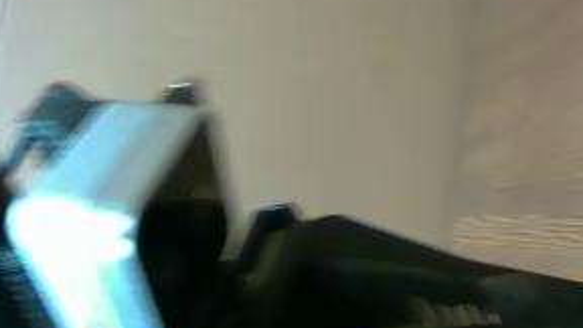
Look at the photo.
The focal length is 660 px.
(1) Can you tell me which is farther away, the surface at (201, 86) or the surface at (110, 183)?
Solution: the surface at (201, 86)
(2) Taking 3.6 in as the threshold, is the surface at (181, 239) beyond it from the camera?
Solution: yes
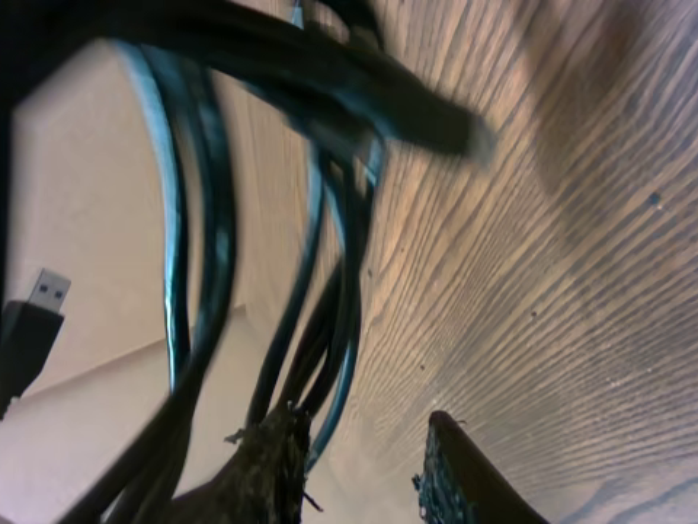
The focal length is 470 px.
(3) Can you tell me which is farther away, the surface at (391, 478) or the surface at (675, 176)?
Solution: the surface at (391, 478)
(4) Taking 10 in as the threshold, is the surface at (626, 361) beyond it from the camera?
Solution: no
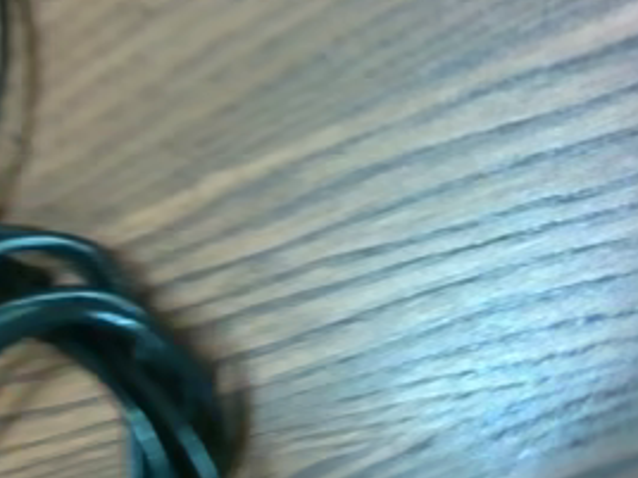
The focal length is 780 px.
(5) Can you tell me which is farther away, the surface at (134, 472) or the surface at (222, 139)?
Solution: the surface at (222, 139)
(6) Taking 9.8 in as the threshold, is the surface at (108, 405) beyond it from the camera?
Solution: no
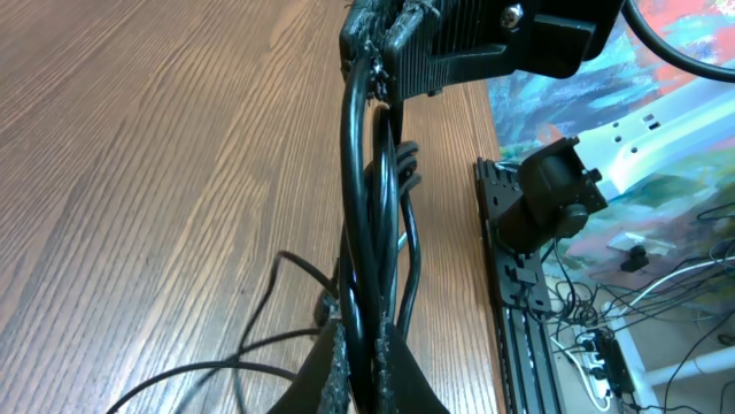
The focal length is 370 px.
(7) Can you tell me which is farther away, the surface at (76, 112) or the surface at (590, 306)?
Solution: the surface at (590, 306)
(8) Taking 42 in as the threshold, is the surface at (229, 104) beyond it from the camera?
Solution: no
